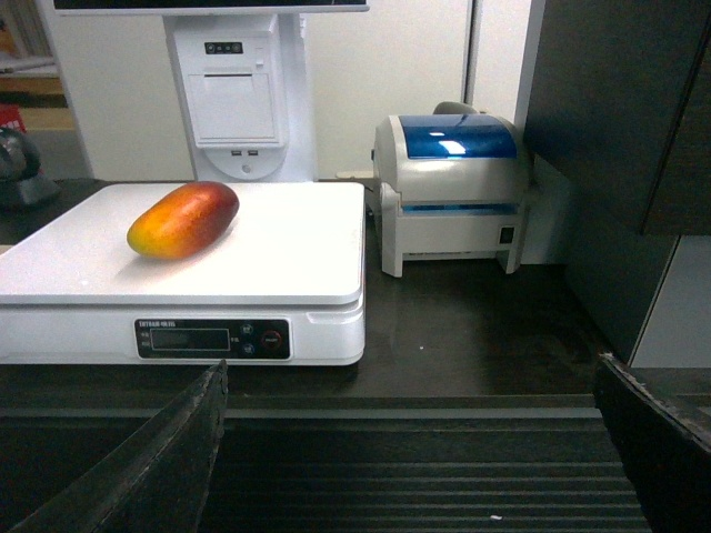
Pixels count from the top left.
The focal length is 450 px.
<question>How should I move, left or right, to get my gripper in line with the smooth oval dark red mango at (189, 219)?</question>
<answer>Left.</answer>
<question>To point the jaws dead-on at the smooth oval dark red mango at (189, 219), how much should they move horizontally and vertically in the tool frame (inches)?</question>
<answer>6.6 inches left and 3.4 inches down.</answer>
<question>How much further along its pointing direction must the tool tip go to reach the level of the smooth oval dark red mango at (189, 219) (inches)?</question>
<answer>About 11.6 inches.</answer>
